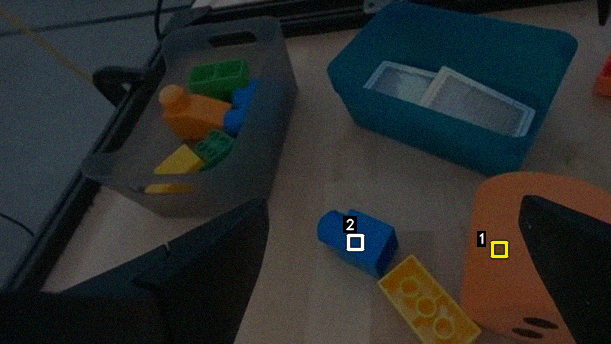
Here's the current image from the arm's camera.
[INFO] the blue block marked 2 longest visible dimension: 6.4 cm
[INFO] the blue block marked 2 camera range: 26.1 cm
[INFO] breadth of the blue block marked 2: 3.7 cm
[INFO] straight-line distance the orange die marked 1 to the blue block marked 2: 10.4 cm
